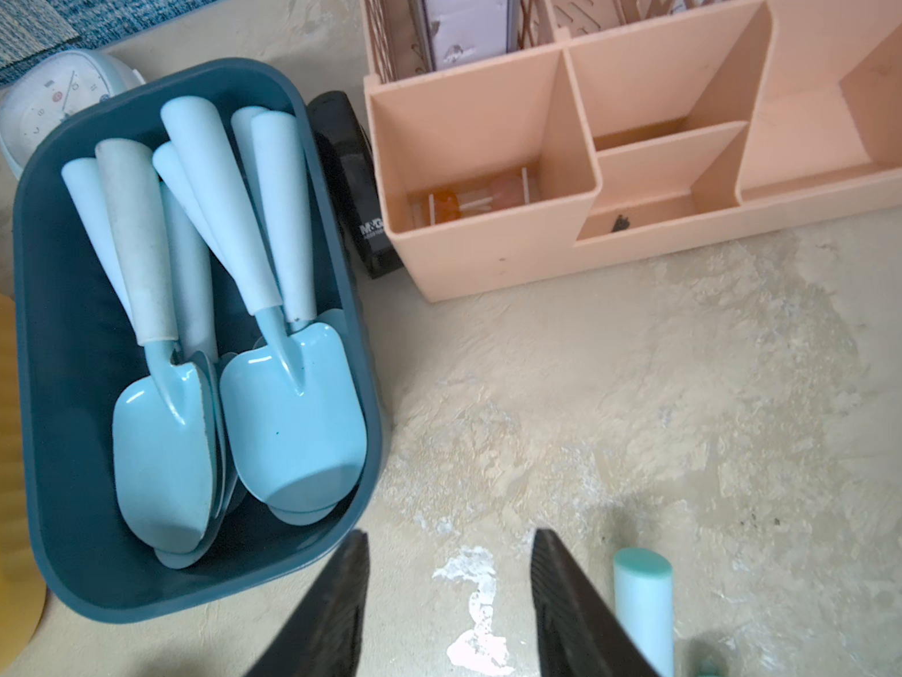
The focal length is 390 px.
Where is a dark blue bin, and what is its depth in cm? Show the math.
Location: (106, 575)
Edges: (116, 97), (236, 592)
Apparent size = √((236 − 116)² + (592 − 97)²) = 509 px
Actual size ≈ 24.6 cm
Depth = focal length × actual size ÷ apparent size = 390 × 24.6 ÷ 509 = 18.8 cm
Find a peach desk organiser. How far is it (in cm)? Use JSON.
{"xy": [737, 118], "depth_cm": 17.6}
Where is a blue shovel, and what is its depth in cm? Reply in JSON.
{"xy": [293, 414], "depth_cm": 21.0}
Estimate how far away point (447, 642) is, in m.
0.207
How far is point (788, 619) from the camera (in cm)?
19.4
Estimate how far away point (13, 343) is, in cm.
24.5
